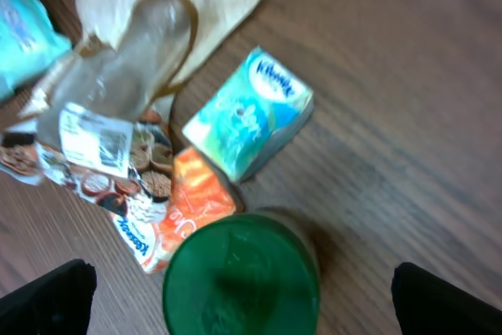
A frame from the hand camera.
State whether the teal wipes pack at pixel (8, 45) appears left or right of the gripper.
Left.
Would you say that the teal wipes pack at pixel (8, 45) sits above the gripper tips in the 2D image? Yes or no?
Yes.
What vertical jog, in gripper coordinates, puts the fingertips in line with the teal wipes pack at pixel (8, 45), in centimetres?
Up by 6.0 cm.
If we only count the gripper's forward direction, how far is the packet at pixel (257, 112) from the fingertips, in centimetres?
10.6 cm.
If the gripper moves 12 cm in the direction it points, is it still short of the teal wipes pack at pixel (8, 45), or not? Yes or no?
Yes.
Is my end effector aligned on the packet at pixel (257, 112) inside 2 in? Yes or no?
Yes.
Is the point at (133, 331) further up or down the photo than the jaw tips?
Down.
